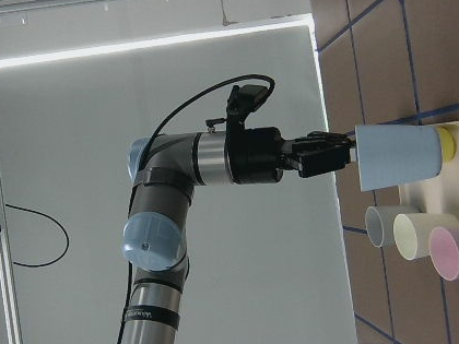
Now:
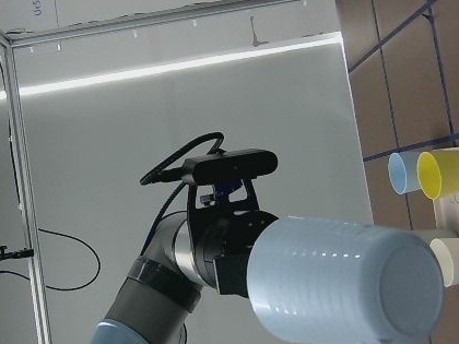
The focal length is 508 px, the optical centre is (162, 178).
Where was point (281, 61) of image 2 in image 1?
[251, 41]
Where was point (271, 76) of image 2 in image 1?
[241, 56]
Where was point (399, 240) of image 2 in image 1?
moved
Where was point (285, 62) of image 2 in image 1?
[255, 42]
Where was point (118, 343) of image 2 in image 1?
moved
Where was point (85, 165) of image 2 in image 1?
[53, 141]
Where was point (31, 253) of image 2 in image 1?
out of view
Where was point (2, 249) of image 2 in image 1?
out of view
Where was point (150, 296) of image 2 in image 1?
moved
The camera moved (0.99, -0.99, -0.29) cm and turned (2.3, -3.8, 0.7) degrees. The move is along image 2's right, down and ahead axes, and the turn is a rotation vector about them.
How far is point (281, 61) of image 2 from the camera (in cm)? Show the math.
In image 1: (251, 41)
Lens distortion: small
Without the rotation = (251, 41) rotated by (-2.3, 3.8, -0.7) degrees = (284, 60)
Disparity in x = 284 - 281 = 3 px, too small to triangulate
Estimated depth ≈ 251.8 cm
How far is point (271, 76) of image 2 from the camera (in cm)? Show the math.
In image 1: (241, 56)
Lens distortion: small
Without the rotation = (241, 56) rotated by (-2.3, 3.8, -0.7) degrees = (274, 75)
Disparity in x = 274 - 271 = 3 px, too small to triangulate
Estimated depth ≈ 252.5 cm
